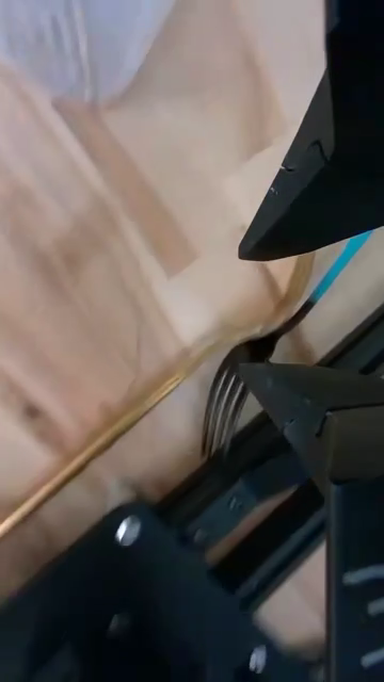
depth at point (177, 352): 0.159 m
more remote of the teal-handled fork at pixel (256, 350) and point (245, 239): the teal-handled fork at pixel (256, 350)
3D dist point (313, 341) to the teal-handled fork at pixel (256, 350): 0.036 m
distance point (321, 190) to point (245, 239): 0.034 m
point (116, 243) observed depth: 0.144 m
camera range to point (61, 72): 0.130 m
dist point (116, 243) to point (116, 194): 0.020 m
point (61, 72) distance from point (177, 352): 0.119 m
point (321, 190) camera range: 0.067 m
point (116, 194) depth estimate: 0.142 m
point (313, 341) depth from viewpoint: 0.184 m
